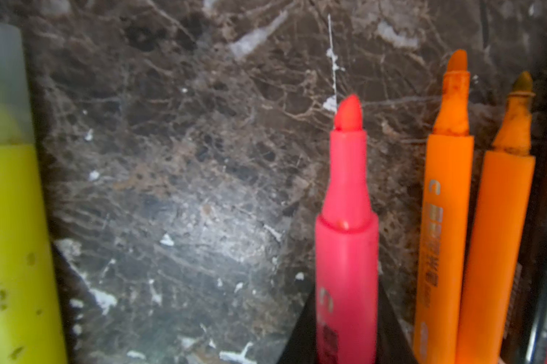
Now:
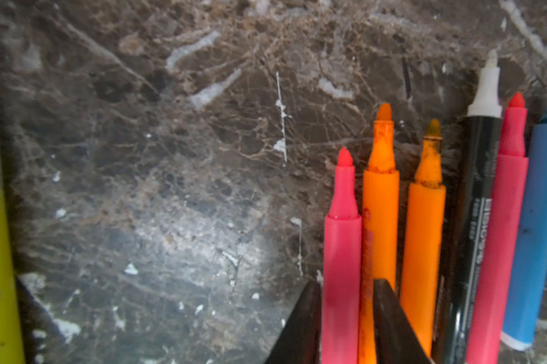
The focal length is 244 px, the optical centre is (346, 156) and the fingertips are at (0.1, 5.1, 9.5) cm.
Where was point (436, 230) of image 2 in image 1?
[520, 207]
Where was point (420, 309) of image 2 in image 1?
[492, 299]
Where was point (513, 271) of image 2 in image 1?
out of view
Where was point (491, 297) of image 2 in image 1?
out of view
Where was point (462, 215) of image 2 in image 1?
out of view
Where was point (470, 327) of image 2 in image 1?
out of view
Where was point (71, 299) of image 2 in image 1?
[106, 269]
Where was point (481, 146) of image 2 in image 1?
out of view
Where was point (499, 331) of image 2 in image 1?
out of view
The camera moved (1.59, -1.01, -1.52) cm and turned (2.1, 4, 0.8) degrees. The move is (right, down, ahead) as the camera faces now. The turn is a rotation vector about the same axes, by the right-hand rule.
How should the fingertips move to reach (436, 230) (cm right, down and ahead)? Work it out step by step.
Same point in image 1: (520, 207)
Lens distortion: small
Corrected for the turn = (520, 207) rotated by (-2.1, -4, -0.8) degrees = (497, 212)
Disparity in x = 497 − 436 = 61 px
Pixels from centre = 497 − 346 = 151 px
Depth = (focal length × move right − pixels from centre × move ahead) / disparity = (244 × 1.59 − 151 × (-1.52)) / 61 = (387.96 − (-229.52)) / 61 = 617.48 / 61 = 10.1 cm
Right of the camera ≈ 3.7 cm
Down from the camera ≈ 2.9 cm
Offset = (right, down, depth) − fingertips = (3.7, 2.9, 10.1) − (0.1, 5.1, 9.5) = (3.6, -2.2, 0.6) cm
Would the fingertips close on that exact spot? no
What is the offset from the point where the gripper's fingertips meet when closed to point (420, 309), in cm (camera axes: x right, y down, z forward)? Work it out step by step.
Same point in image 1: (492, 299)
Lens distortion: small
Corrected for the turn = (492, 299) rotated by (-2.1, -4, -0.8) degrees = (475, 303)
Disparity in x = 475 − 420 = 55 px
Pixels from centre = 475 − 346 = 129 px
Depth = (focal length × move right − pixels from centre × move ahead) / disparity = (244 × 1.59 − 129 × (-1.52)) / 55 = (387.96 − (-196.08)) / 55 = 584.04 / 55 = 10.6 cm
Right of the camera ≈ 3.3 cm
Down from the camera ≈ 6.2 cm
Offset = (right, down, depth) − fingertips = (3.3, 6.2, 10.6) − (0.1, 5.1, 9.5) = (3.2, 1.1, 1.1) cm
Would the fingertips close on that exact spot? maybe
